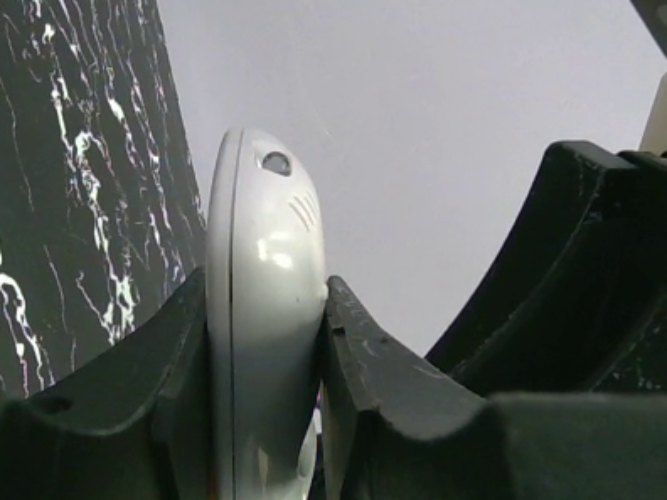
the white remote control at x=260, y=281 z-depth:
105 millimetres.
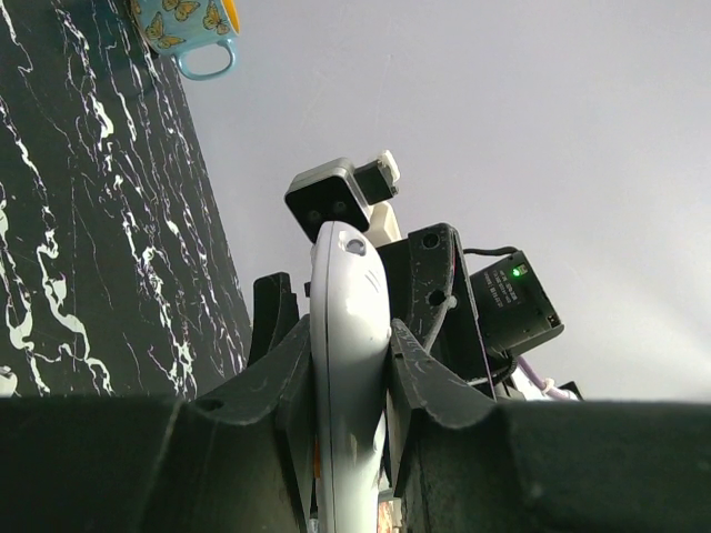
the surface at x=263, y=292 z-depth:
251 millimetres.
